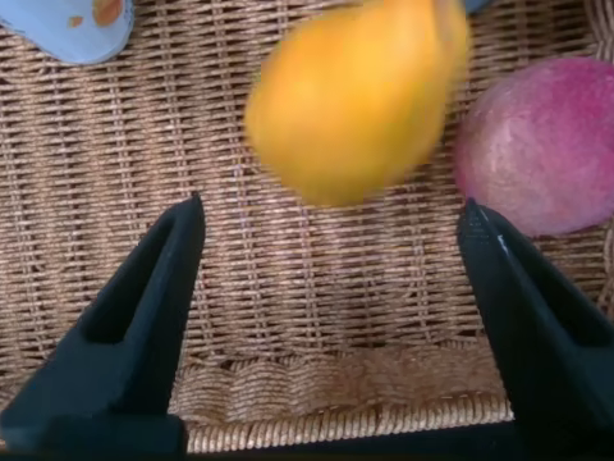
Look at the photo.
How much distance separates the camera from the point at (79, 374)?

0.070 m

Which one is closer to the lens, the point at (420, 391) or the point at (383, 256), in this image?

the point at (420, 391)

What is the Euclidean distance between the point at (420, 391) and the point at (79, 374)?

0.135 m

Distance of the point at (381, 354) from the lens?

0.206 m

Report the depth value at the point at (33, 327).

0.212 m

